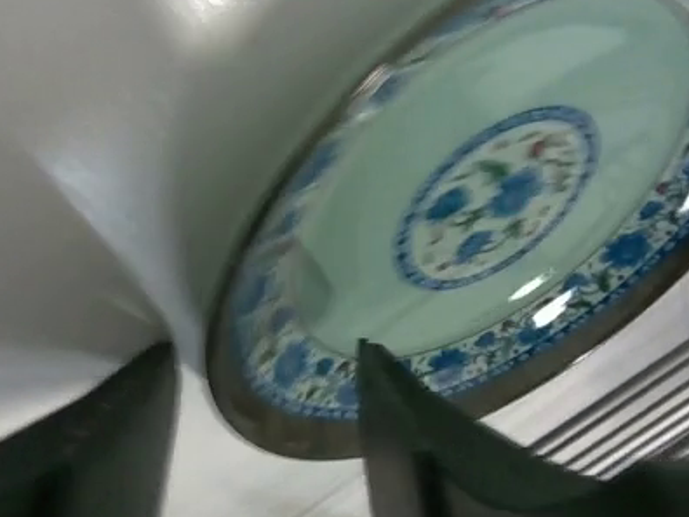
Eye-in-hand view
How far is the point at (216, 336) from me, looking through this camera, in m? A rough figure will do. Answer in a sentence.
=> The point at (216, 336) lies at roughly 0.14 m from the camera.
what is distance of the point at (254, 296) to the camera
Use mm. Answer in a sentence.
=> The point at (254, 296) is at a depth of 135 mm.
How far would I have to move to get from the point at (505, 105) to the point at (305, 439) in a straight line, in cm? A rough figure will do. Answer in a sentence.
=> The straight-line distance between the point at (505, 105) and the point at (305, 439) is 10 cm.
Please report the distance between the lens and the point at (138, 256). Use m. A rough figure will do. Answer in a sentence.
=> Along the camera's viewing axis, the point at (138, 256) is 0.12 m out.
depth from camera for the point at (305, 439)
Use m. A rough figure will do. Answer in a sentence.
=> Measured from the camera, the point at (305, 439) is 0.18 m away.
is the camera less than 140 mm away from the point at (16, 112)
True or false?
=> true
